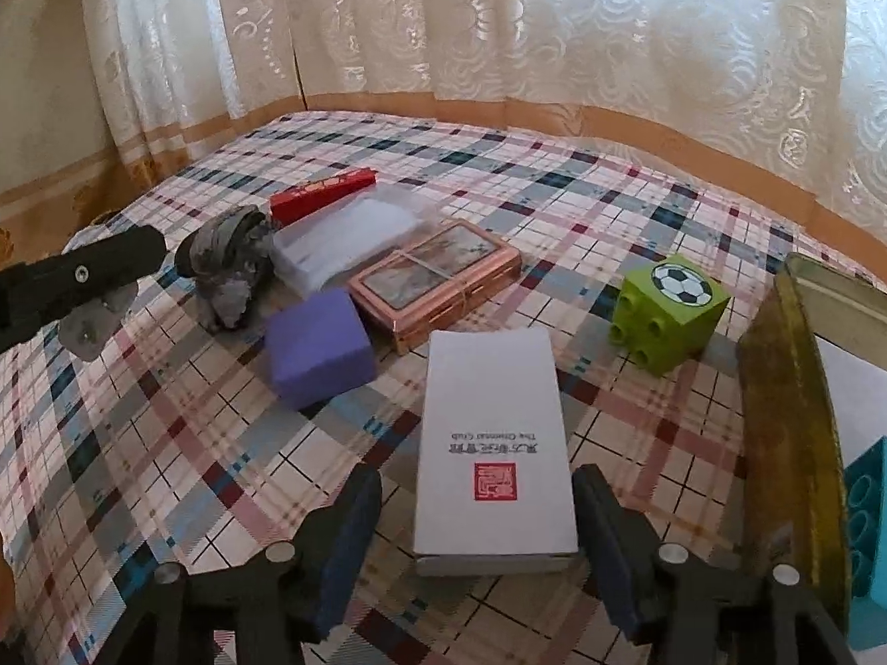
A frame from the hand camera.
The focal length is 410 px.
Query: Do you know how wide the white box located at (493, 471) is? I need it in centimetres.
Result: about 4.0 cm
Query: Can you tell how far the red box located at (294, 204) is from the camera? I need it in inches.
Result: about 7.9 in
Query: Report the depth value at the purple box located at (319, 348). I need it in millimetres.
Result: about 142 mm
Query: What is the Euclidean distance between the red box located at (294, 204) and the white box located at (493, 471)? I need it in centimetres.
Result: about 18.7 cm
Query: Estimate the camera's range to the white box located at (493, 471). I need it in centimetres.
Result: about 10.5 cm
